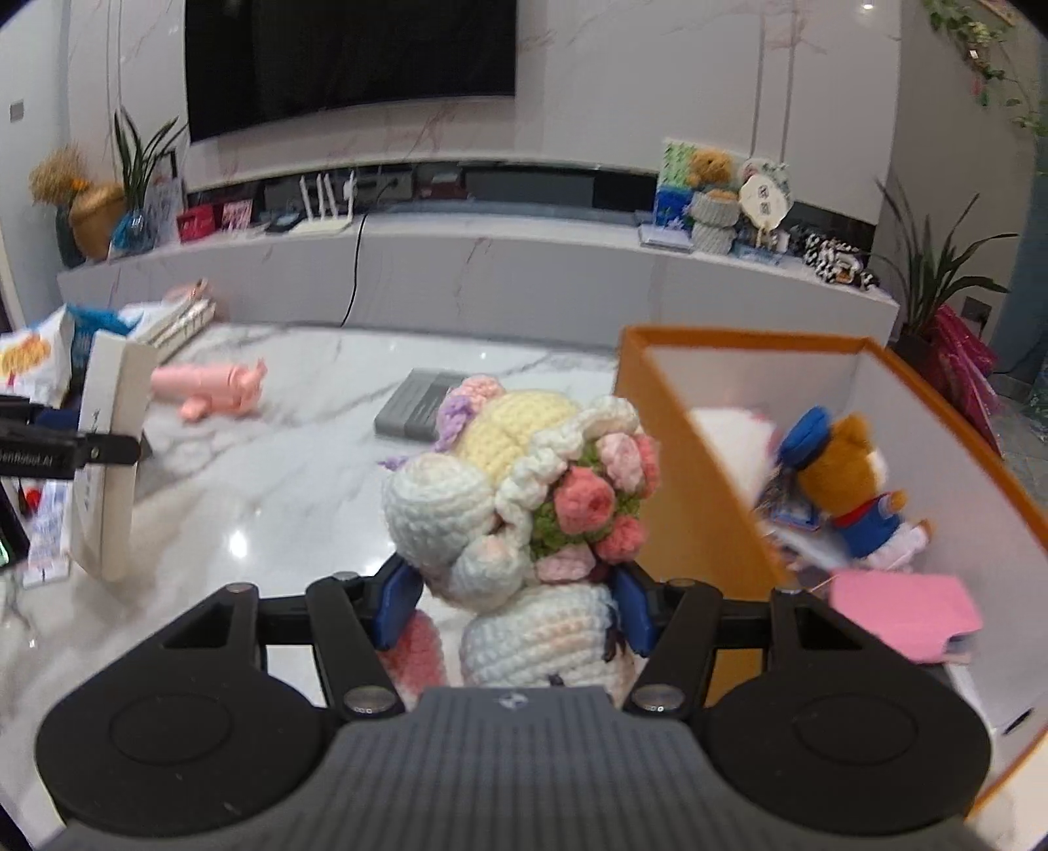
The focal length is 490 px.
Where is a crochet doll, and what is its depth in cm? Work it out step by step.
Location: (515, 518)
Opposite edges: (386, 519), (637, 550)
Apparent span = √((637 − 386)² + (550 − 519)²) = 253 px
Physical span ≈ 5.8 cm
Distance from the camera = focal length × physical span ÷ apparent span = 490 × 5.8 ÷ 253 = 11.2 cm
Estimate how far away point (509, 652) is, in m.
0.10
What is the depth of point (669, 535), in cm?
22.9
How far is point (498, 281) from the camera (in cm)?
130.6
